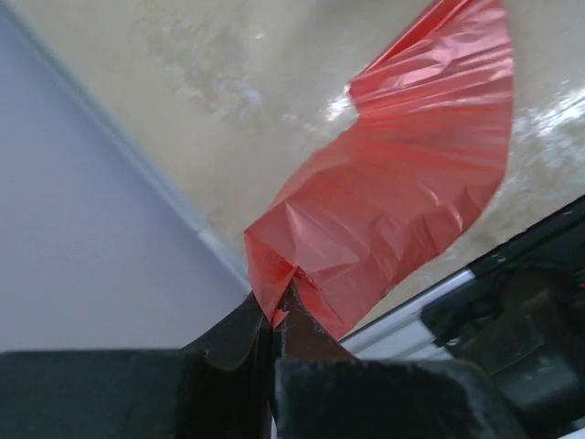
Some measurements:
(1) In terms of depth, which comes first from the camera: the spot at 523,412 or the spot at 278,333? Tell me briefly.
Solution: The spot at 278,333, it seems.
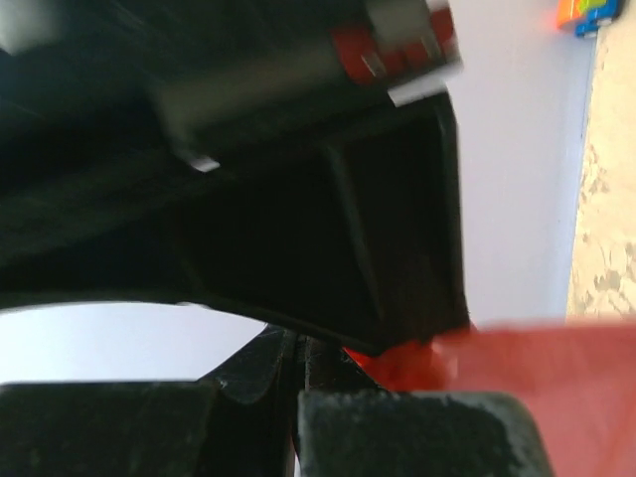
(2) In terms of depth, which comes first from the camera: the spot at 381,124 or the spot at 65,341? Tell me briefly.
Solution: The spot at 381,124, it seems.
